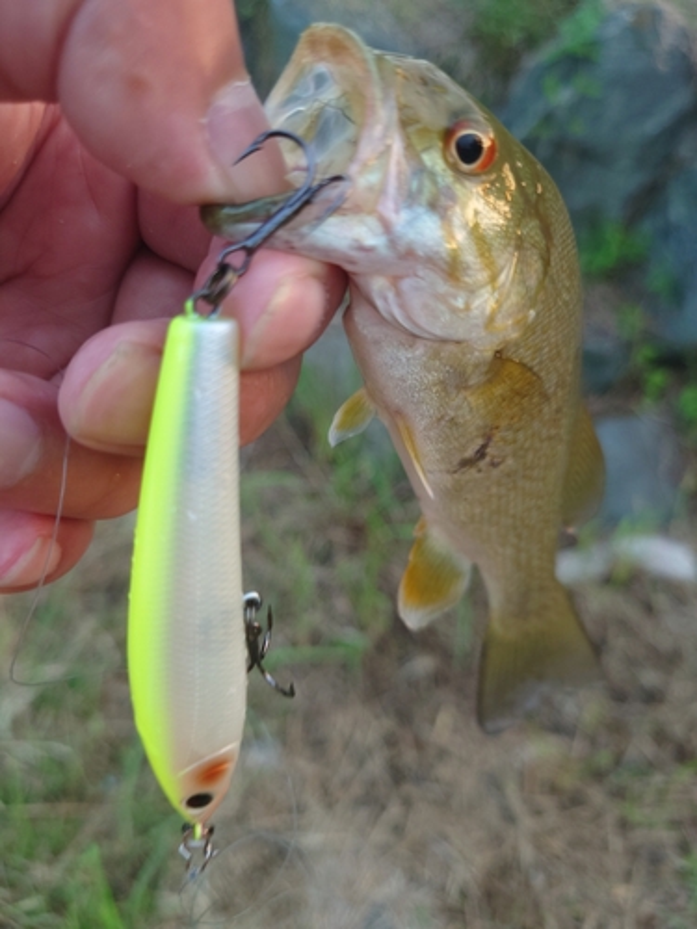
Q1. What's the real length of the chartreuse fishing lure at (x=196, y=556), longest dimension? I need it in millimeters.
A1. 102 millimeters

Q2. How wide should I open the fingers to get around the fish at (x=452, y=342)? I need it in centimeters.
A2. 4.2 centimeters

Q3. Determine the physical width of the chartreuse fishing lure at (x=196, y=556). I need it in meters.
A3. 0.015 meters

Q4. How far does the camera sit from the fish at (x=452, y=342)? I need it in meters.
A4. 0.198 meters

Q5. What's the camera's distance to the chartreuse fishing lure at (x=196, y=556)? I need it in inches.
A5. 6.1 inches

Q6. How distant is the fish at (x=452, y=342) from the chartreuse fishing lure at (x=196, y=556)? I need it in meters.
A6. 0.068 meters

